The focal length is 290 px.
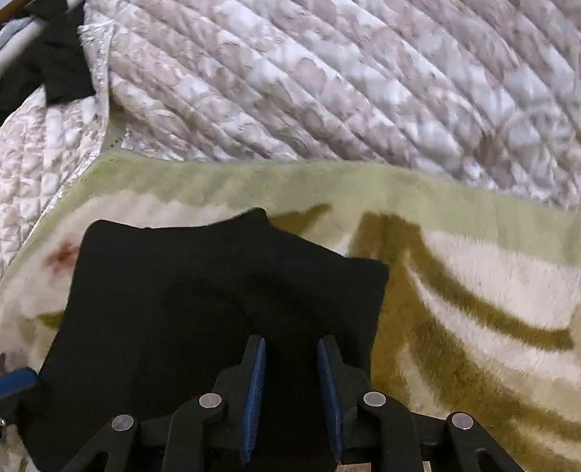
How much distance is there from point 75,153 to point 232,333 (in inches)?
15.32

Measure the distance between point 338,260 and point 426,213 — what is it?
88mm

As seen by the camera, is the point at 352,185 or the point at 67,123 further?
the point at 67,123

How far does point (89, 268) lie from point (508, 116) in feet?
1.12

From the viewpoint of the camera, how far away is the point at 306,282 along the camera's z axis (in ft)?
0.42

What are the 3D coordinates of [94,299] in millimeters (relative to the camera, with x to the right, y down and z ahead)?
(-122, 36, 147)

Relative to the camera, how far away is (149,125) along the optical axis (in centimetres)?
34.3

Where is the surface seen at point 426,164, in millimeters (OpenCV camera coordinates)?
(124, -69, 240)

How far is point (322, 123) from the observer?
261 mm

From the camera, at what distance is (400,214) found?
0.18m

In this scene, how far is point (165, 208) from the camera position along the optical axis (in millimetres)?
265

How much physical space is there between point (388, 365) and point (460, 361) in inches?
1.53

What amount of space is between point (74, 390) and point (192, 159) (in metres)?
0.29

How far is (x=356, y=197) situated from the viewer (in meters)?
0.20

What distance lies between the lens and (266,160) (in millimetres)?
287

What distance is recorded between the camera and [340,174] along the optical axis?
0.23 meters

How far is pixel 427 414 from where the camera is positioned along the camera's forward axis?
0.10 m

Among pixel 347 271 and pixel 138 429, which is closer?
pixel 138 429

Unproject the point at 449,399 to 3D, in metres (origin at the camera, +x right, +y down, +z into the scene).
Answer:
(0.075, 0.074, 0.105)

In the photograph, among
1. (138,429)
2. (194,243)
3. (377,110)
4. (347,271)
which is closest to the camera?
(138,429)

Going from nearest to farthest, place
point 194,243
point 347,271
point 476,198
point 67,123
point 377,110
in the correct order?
point 347,271 → point 194,243 → point 476,198 → point 377,110 → point 67,123

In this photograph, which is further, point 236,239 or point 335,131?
point 335,131

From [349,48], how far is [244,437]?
0.915 ft
